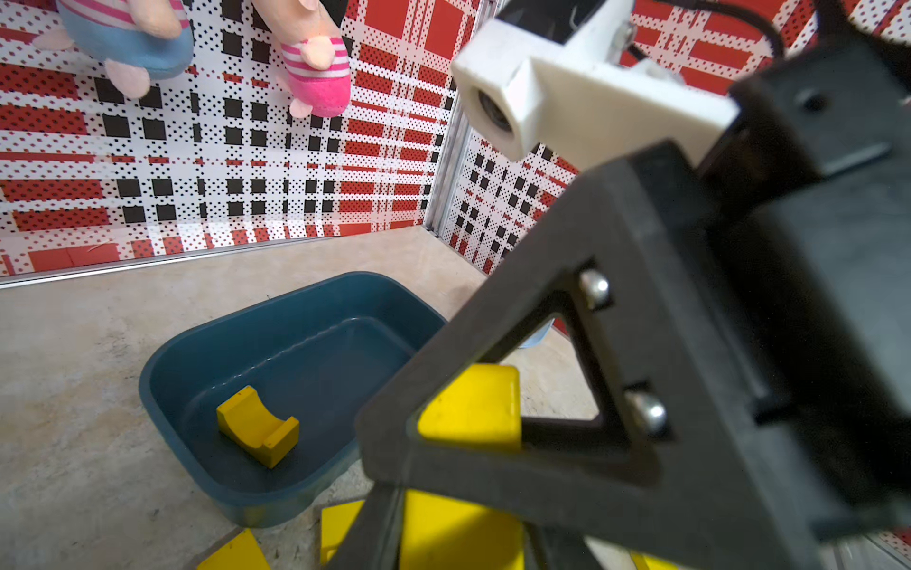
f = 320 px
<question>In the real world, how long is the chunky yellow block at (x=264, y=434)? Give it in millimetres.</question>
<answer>63 millimeters</answer>
